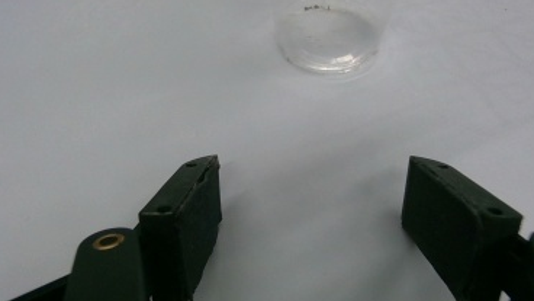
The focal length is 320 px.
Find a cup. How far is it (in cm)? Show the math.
Location: (330, 35)
Edge pixels: (277, 25), (378, 45)
Size in the image = √((378 - 277)² + (45 - 25)²) = 103 px
Actual size ≈ 5.1 cm
Depth = focal length · actual size / size in the image = 320 · 5.1 / 103 = 15.8 cm
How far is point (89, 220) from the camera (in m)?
0.114
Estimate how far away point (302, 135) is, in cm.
12.9
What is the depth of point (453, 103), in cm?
13.4
